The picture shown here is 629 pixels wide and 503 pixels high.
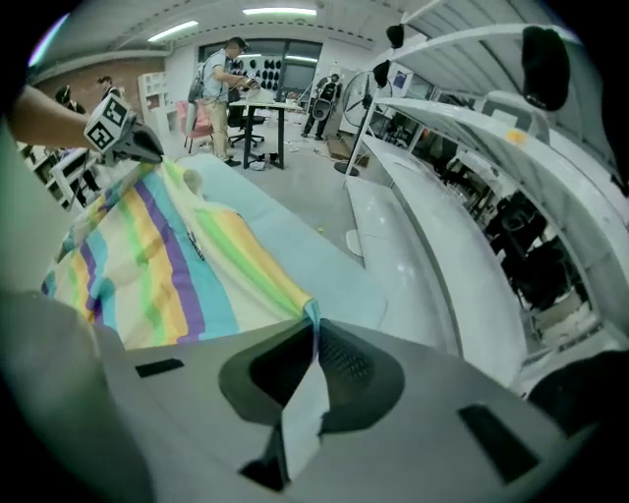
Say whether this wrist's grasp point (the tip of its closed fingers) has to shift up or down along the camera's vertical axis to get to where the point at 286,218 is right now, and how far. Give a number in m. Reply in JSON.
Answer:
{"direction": "up", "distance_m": 0.105}

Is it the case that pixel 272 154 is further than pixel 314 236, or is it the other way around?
pixel 272 154

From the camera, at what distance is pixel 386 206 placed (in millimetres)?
1339

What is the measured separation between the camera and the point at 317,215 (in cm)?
129.8

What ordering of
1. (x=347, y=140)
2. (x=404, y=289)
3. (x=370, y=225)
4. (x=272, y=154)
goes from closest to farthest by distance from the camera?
1. (x=404, y=289)
2. (x=370, y=225)
3. (x=272, y=154)
4. (x=347, y=140)

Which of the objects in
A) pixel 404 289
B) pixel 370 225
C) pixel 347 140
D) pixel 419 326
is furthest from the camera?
pixel 347 140

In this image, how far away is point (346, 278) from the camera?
20.4 centimetres

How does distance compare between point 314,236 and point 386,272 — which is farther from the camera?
point 386,272

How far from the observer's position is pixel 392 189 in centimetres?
163.6

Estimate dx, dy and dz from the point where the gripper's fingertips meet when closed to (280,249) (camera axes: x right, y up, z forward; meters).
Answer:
(-0.045, 0.052, 0.105)

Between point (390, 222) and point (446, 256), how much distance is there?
86.7 cm

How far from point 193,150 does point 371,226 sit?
2.87 metres

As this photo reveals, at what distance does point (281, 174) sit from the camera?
1.62 metres

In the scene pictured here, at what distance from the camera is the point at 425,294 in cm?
81.1

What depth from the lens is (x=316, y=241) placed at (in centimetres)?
23.4

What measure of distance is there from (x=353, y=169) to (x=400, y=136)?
3.23 metres

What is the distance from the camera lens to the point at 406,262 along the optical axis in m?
0.94

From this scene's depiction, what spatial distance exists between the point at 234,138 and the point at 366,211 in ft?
8.35

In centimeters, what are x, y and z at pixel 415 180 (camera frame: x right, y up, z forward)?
(54.4, 37.6, 68.9)

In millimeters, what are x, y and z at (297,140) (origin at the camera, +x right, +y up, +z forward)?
(-388, 2153, 2577)

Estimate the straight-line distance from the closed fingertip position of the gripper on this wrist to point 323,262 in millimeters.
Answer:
112

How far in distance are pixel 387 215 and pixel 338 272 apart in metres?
1.24

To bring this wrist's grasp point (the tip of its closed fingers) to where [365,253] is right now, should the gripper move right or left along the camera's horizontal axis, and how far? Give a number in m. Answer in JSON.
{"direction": "right", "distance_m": 0.320}

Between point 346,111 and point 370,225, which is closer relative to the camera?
point 370,225

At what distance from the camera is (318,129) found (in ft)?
9.34

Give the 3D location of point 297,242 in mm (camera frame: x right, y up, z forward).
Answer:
(-30, 10, 225)

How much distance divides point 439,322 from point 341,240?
0.90 metres
